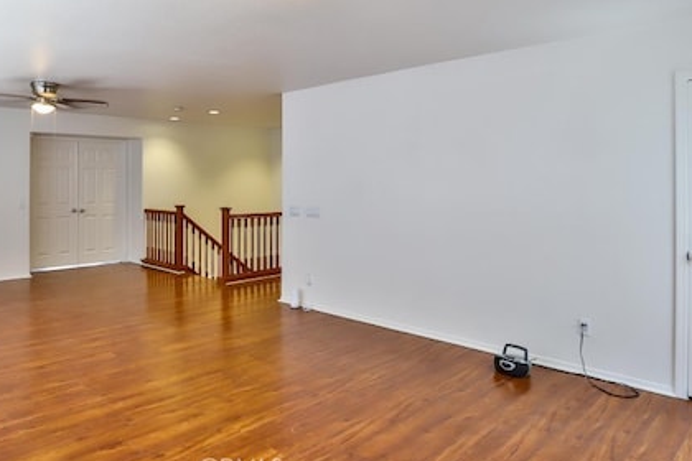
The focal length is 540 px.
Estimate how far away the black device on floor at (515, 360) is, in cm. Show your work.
Edge pixels: (493, 363), (531, 363)
True size ≈ 27.5 cm
Size in the image = 531 − 493 = 38 px
Depth = focal length × true size ÷ size in the image = 540 × 27.5 ÷ 38 = 390.8 cm
